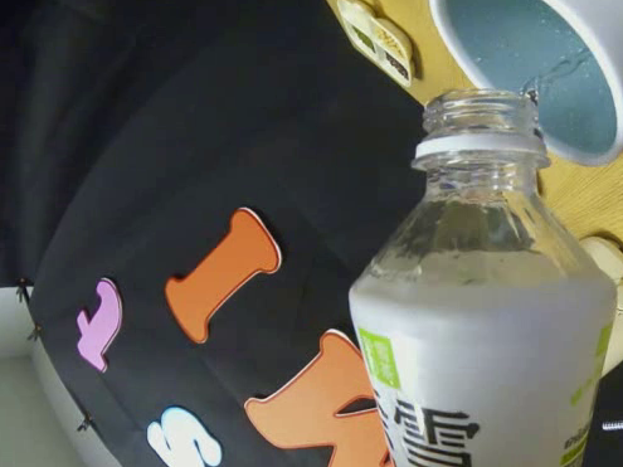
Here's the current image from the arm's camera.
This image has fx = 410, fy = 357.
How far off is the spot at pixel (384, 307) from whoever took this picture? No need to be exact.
3 inches
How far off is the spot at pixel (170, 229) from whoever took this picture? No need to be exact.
35 inches
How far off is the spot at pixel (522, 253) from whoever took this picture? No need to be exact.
3 inches
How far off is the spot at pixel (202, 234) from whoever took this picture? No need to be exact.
33 inches
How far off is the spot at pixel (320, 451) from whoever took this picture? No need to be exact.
27 inches
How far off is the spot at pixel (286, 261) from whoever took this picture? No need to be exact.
29 inches
